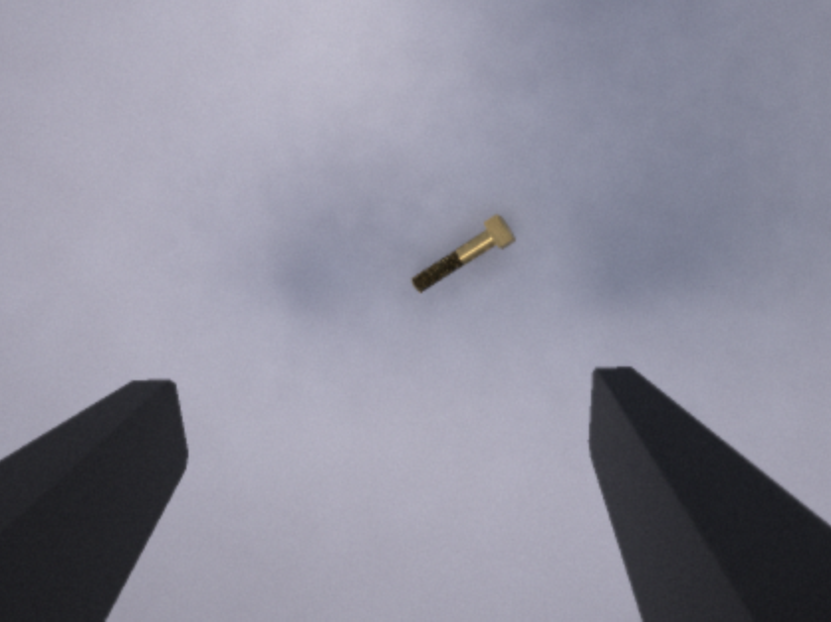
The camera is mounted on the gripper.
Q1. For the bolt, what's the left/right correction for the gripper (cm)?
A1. right by 1.4 centimeters

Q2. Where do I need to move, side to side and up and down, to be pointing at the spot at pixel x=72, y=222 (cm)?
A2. left by 7.0 centimeters, then up by 2.0 centimeters

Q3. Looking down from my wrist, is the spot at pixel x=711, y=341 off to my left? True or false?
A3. false

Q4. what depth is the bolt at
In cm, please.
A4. about 12.0 centimeters

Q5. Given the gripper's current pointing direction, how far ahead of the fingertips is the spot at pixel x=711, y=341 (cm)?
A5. about 3.8 centimeters

